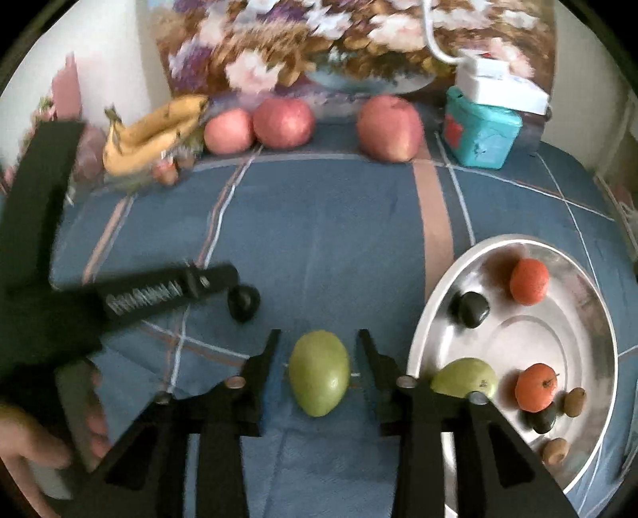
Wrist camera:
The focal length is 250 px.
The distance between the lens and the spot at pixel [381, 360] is 3.6 inches.
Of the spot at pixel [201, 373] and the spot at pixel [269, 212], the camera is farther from the spot at pixel [269, 212].
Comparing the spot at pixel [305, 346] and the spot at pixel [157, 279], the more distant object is the spot at pixel [305, 346].
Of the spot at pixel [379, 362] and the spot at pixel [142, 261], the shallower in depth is the spot at pixel [379, 362].
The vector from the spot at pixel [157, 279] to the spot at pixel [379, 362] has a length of 3.4 inches.
